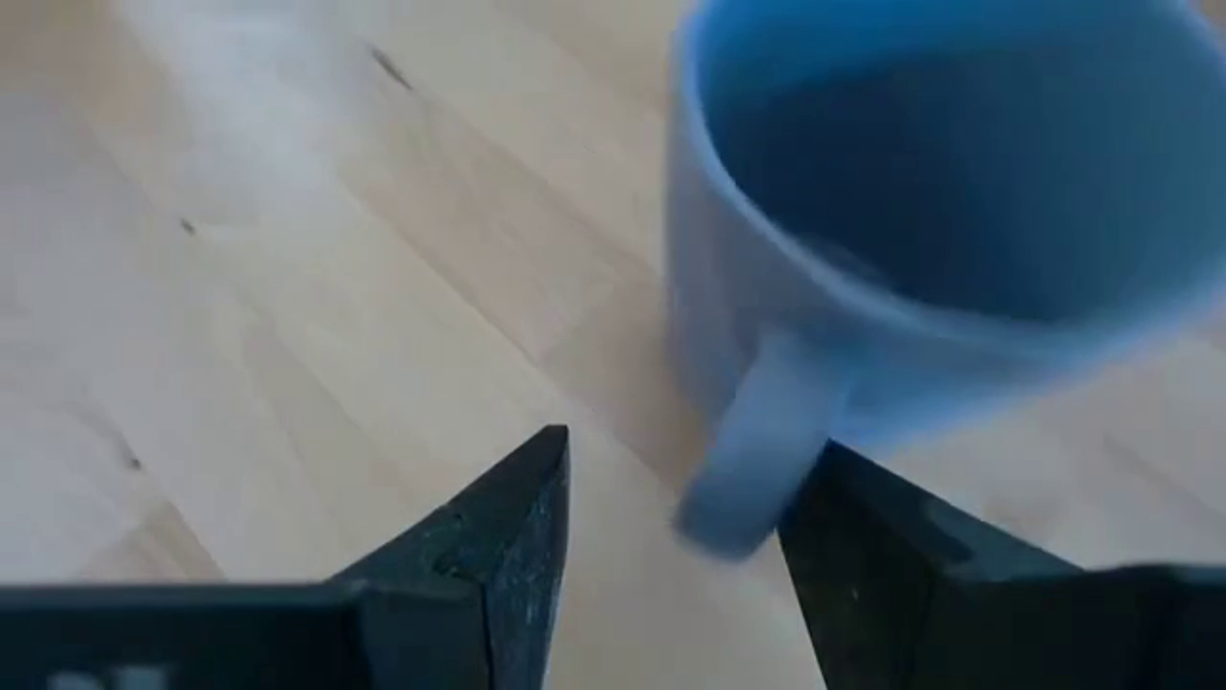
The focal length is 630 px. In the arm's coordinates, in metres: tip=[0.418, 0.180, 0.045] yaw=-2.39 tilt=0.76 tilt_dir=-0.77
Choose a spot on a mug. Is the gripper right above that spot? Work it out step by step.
Mug: pixel (968, 238)
Going straight down, the gripper lands at: (664, 503)
Gap right in the image: about 0.069 m
Gap up in the image: about 0.052 m
Image right, in the arm's axes = (cos(yaw), sin(yaw)) = (cos(-2.39), sin(-2.39)) = (-0.731, -0.683)
Image up, in the arm's axes = (-sin(yaw), cos(yaw)) = (0.683, -0.731)
Move = gap right * image right + gap up * image up = 0.069 * (-0.731, -0.683) + 0.052 * (0.683, -0.731) = (-0.015, -0.085) m
Target = tip + move = (0.418, 0.180) + (-0.015, -0.085) = (0.403, 0.095) m
Distance to move = sqrt((-0.015)^2 + (-0.085)^2) = 0.086 m
Lined up (within 0.02 m)? 0.086 >= 0.02, so no
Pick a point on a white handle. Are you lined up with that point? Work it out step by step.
White handle: pixel (772, 434)
Going straight down, the gripper lands at: (664, 503)
Gap right in the image: about 0.012 m
Gap up in the image: about -0.003 m
Image right, in the arm's axes = (cos(yaw), sin(yaw)) = (cos(-2.39), sin(-2.39)) = (-0.731, -0.683)
Image up, in the arm's axes = (-sin(yaw), cos(yaw)) = (0.683, -0.731)
Move = gap right * image right + gap up * image up = 0.012 * (-0.731, -0.683) + (-0.003) * (0.683, -0.731) = (-0.011, -0.006) m
Target = tip + move = (0.418, 0.180) + (-0.011, -0.006) = (0.407, 0.174) m
Distance to move = sqrt((-0.011)^2 + (-0.006)^2) = 0.013 m
Lined up (within 0.02 m)? 0.013 < 0.02, so yes
